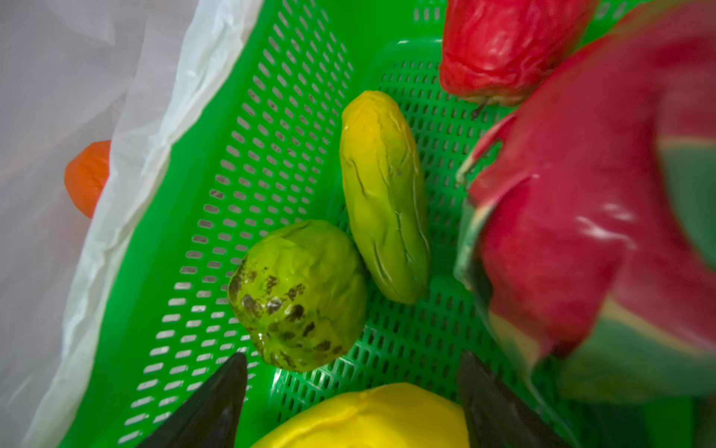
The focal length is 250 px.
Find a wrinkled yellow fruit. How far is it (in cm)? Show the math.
Position in the image: (384, 182)
Edges: (373, 91), (397, 301)
Size in pixels = √((397 − 373)² + (301 − 91)²) = 211 px
Physical size ≈ 11.3 cm
Depth = focal length × physical size / size in pixels = 250 × 11.3 / 211 = 13.4 cm
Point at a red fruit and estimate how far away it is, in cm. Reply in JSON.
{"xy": [593, 202], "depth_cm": 6.8}
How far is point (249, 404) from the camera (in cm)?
16.6
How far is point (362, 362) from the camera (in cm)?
16.0
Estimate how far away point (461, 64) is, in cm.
13.1
